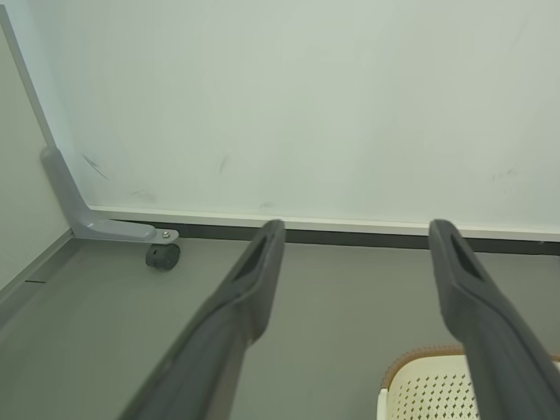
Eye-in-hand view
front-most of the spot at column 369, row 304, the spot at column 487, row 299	The spot at column 487, row 299.
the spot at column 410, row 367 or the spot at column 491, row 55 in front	The spot at column 410, row 367.
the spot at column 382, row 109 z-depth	63.6cm.
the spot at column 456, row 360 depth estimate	43.7cm.
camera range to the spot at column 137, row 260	81.3cm.
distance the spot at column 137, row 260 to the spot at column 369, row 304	48.3cm.
